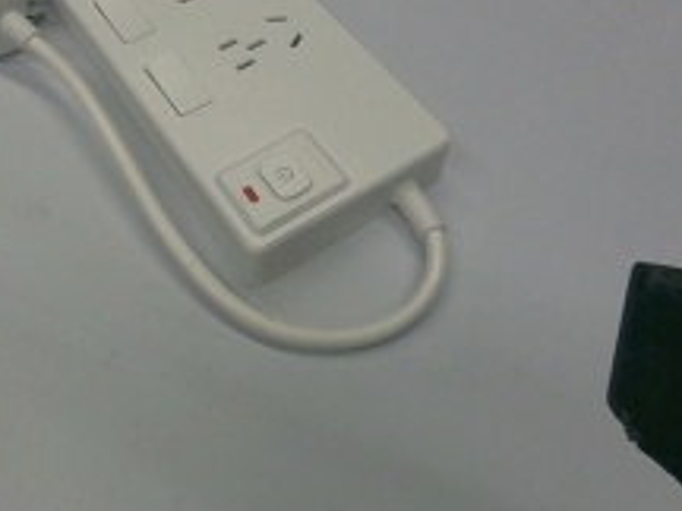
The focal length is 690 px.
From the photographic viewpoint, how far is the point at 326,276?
0.246 m

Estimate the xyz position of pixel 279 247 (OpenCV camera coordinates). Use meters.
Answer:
(-0.021, -0.003, 0.228)

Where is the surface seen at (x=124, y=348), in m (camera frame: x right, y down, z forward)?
(-0.074, 0.032, 0.226)

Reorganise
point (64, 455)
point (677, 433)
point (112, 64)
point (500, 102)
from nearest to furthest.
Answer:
point (677, 433) → point (64, 455) → point (112, 64) → point (500, 102)

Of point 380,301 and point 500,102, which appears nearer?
point 380,301

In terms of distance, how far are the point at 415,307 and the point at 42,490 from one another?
134mm

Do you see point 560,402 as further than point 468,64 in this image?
No

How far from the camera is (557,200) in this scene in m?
0.272

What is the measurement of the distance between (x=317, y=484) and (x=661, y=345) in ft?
0.470

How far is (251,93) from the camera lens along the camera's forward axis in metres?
0.251

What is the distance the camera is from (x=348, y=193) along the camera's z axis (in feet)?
0.769

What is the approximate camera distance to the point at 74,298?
23.3 cm

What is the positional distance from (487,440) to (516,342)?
36 millimetres

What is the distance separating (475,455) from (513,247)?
0.253 ft

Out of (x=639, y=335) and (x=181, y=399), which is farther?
(x=181, y=399)

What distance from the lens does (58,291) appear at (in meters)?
0.233

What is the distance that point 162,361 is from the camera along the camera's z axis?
0.741 ft

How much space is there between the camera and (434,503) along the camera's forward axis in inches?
8.50

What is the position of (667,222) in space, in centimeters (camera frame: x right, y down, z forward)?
(11.6, -1.2, 27.2)

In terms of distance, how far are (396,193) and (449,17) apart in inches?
4.22

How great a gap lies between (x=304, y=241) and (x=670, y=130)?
157mm

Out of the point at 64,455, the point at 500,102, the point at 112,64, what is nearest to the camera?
the point at 64,455

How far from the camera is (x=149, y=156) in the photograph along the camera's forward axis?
26.1 cm
